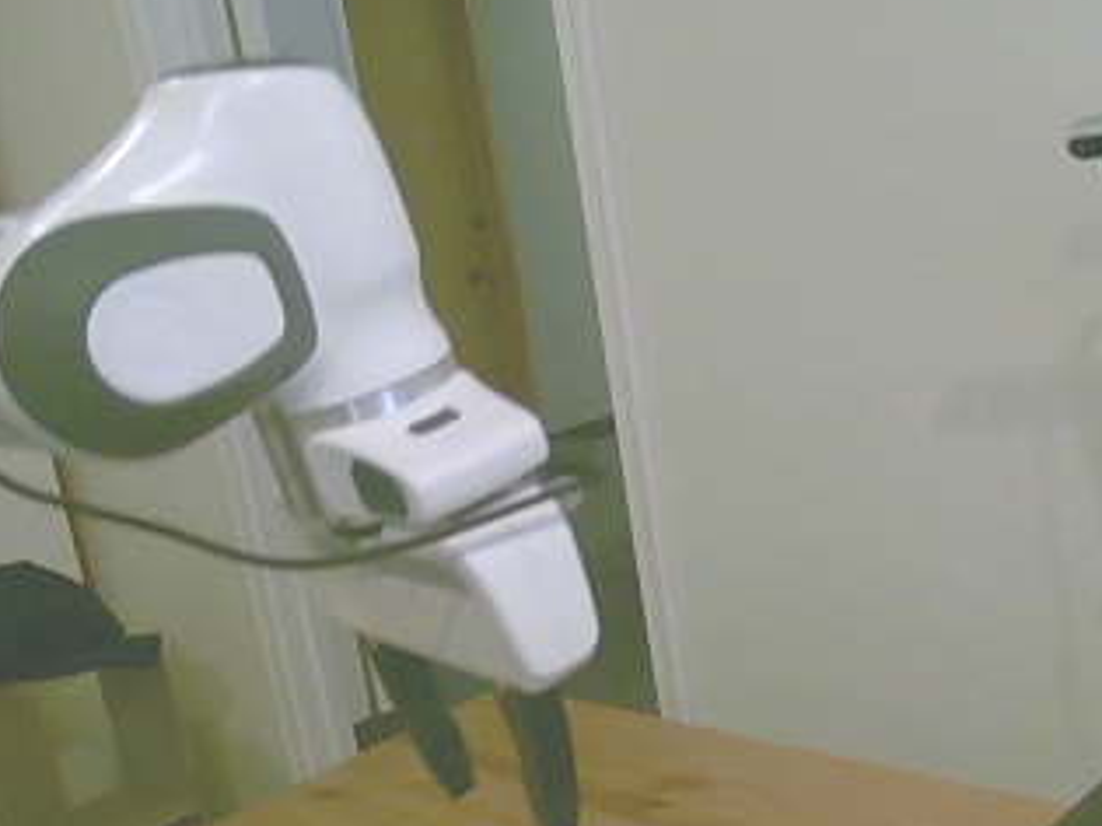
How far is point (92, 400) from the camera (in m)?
0.46
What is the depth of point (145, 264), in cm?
46.1
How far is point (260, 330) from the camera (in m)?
0.49
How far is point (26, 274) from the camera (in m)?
0.45
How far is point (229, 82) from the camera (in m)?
0.50
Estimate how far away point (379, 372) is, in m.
0.54
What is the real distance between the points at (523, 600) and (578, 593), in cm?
2.7
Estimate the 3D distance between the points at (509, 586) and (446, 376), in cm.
9.9
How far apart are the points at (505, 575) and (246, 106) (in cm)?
19.7
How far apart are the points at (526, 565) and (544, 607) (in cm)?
1.8
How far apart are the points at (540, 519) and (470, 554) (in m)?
0.03
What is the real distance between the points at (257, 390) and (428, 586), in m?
0.12
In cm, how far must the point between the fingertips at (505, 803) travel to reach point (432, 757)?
4.6
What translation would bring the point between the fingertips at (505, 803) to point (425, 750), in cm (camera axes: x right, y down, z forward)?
-4.2, -2.3, 1.6
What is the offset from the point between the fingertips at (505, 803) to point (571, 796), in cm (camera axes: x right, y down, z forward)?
3.6, -1.0, -3.7
